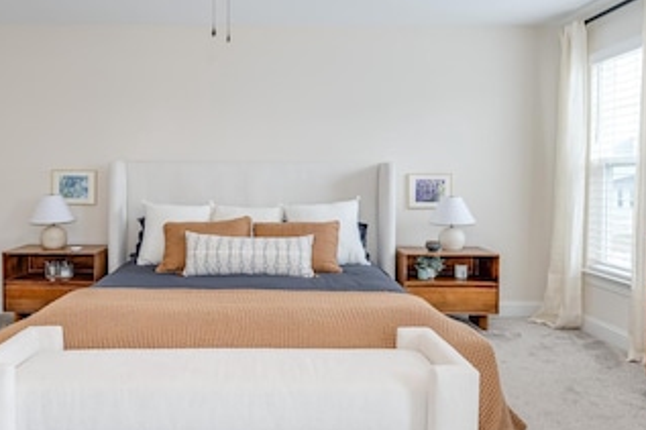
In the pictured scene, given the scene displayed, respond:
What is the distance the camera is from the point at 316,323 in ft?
8.38

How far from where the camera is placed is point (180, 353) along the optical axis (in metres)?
2.27

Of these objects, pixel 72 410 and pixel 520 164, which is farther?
pixel 520 164

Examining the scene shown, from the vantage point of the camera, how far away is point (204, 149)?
460cm

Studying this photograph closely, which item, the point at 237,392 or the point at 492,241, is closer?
the point at 237,392

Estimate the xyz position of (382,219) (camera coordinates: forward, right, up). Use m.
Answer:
(4.57, 0.44, -0.02)

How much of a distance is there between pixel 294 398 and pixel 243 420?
7.6 inches

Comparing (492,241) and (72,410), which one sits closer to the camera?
(72,410)

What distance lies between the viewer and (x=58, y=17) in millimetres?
4166

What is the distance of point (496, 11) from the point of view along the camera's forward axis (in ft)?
14.3

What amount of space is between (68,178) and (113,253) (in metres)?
0.79

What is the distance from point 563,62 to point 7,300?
4.57 meters

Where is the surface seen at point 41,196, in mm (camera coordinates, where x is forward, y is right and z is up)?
(4453, -2348, 154)

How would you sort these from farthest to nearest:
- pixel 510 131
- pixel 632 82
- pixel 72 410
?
1. pixel 510 131
2. pixel 632 82
3. pixel 72 410

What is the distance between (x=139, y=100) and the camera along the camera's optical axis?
451cm

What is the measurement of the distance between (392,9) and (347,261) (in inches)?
73.8

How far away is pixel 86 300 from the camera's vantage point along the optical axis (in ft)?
8.71

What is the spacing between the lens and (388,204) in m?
4.54

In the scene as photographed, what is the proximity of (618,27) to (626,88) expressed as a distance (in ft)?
1.42

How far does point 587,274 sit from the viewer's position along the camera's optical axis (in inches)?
179

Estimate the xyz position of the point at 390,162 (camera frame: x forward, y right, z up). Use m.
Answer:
(4.66, 0.51, 0.44)

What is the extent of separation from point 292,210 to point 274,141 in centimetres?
75

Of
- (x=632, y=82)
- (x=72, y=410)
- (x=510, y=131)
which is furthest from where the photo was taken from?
(x=510, y=131)
